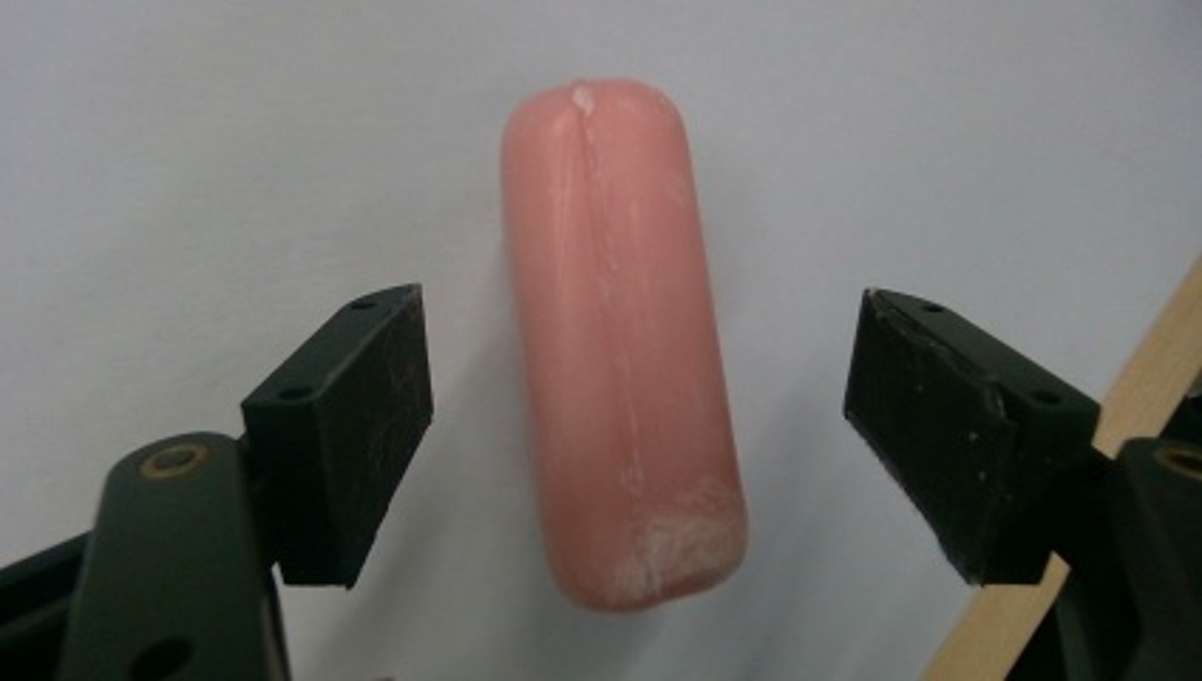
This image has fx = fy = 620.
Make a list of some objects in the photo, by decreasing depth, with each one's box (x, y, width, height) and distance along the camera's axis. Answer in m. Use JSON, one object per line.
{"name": "wooden strip", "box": [924, 258, 278, 423], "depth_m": 0.143}
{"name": "pink sausage", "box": [502, 79, 246, 531], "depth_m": 0.083}

